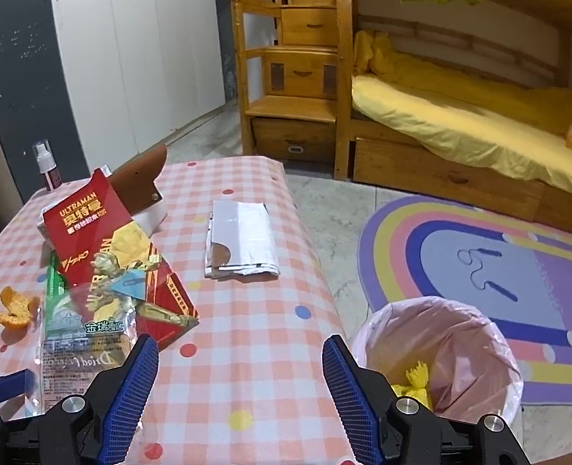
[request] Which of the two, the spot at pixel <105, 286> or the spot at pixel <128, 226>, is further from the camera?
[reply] the spot at pixel <128, 226>
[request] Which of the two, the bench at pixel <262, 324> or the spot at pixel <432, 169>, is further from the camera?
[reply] the spot at pixel <432, 169>
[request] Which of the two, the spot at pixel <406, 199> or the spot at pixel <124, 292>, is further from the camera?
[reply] the spot at pixel <406, 199>
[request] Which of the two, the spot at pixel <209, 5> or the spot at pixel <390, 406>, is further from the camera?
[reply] the spot at pixel <209, 5>
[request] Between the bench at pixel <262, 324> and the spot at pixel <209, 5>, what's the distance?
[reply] 249.7 centimetres
